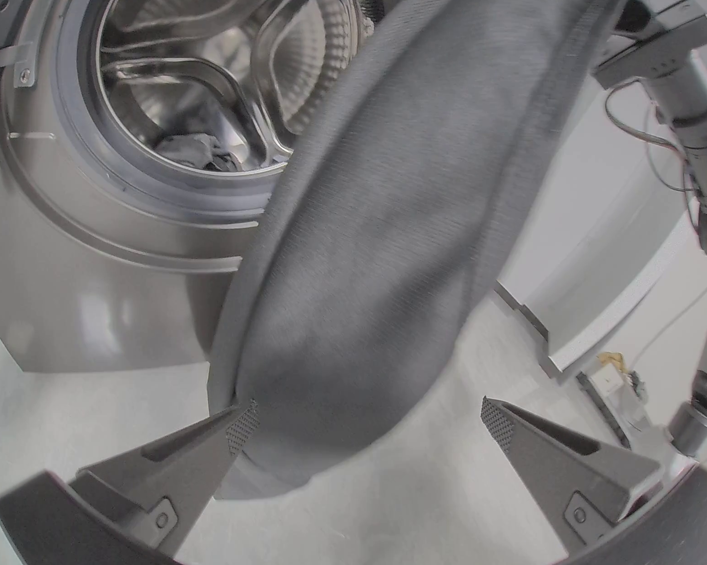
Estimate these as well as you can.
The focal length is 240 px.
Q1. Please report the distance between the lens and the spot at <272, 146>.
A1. Looking through the camera, the spot at <272, 146> is about 45.1 centimeters away.

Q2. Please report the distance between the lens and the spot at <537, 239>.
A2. Looking through the camera, the spot at <537, 239> is about 182.4 centimeters away.

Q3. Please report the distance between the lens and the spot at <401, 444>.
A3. Looking through the camera, the spot at <401, 444> is about 45.7 centimeters away.

